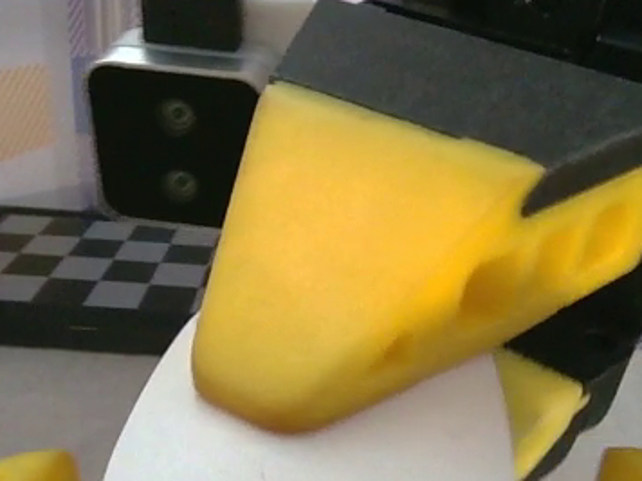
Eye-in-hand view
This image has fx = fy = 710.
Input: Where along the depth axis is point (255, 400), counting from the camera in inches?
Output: It's roughly 3.0 inches from the lens.
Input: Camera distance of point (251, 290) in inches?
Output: It's 3.0 inches away.
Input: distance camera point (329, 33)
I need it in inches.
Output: About 3.6 inches.
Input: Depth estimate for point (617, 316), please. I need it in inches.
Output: Around 5.1 inches.
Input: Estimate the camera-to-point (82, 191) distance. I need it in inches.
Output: I'd estimate 32.5 inches.
